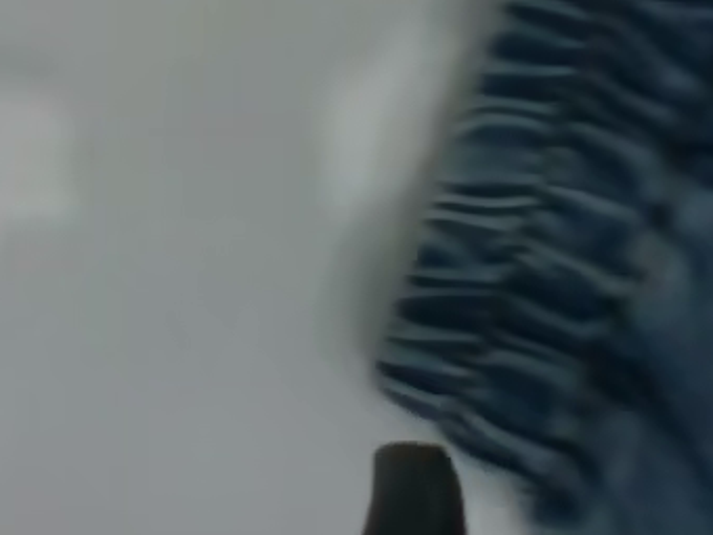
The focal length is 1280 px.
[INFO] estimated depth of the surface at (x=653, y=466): 10 in
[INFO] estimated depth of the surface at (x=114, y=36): 9 in
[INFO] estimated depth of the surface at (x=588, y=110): 10 in
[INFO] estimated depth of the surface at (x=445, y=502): 4 in
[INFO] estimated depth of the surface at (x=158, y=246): 10 in
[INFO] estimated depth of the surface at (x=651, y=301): 10 in
